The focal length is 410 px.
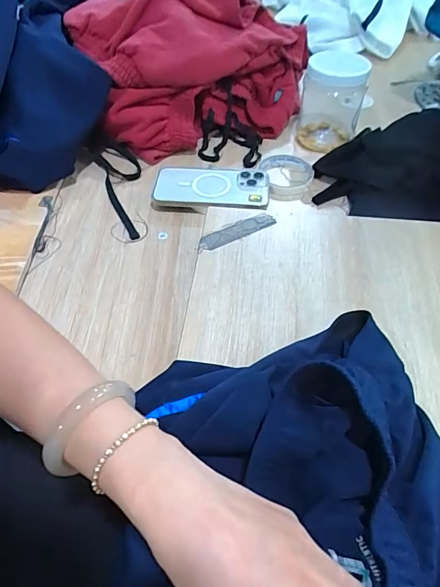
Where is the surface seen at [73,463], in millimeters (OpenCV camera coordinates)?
(-94, 108, 258)

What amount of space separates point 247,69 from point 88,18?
0.265 meters

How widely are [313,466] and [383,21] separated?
99.1 cm

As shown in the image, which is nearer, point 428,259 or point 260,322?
point 260,322

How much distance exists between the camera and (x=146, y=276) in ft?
1.643

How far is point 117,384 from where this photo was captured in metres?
0.274

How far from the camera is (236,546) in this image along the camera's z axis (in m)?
0.209

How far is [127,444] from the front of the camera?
0.777 feet

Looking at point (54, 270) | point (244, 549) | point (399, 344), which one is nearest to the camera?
point (244, 549)

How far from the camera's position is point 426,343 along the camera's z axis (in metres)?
0.393

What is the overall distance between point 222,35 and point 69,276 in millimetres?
443

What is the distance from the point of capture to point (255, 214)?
19.96 inches

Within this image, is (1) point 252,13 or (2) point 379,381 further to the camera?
(1) point 252,13

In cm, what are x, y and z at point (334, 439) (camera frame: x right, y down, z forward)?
(8.4, 10.8, 29.9)

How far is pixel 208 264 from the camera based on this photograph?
46.1cm

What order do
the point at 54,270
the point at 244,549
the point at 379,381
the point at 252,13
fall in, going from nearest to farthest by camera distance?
the point at 244,549
the point at 379,381
the point at 54,270
the point at 252,13

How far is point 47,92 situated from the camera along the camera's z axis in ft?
1.865

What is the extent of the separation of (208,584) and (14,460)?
0.809 feet

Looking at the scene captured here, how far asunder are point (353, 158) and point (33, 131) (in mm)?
457

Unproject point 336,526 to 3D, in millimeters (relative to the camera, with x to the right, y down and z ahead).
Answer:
(79, 159, 276)

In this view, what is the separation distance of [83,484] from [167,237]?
0.308m

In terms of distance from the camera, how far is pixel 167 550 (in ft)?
0.713

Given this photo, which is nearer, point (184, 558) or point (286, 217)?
point (184, 558)
